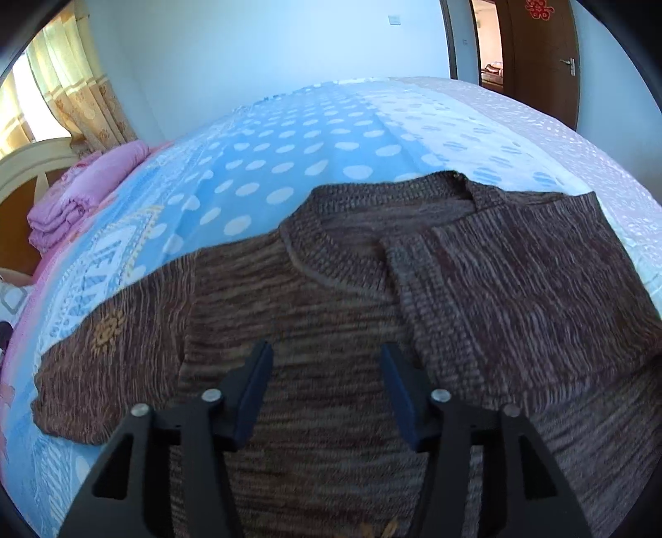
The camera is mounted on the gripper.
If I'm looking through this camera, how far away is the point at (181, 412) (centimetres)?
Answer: 6.5 centimetres
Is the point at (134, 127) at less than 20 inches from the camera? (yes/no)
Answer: no
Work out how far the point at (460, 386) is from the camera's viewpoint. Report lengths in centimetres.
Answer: 9.9 centimetres
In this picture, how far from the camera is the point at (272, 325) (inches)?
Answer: 5.8 inches
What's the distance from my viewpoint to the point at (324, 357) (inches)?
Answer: 5.0 inches
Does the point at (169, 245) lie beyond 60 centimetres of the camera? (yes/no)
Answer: no
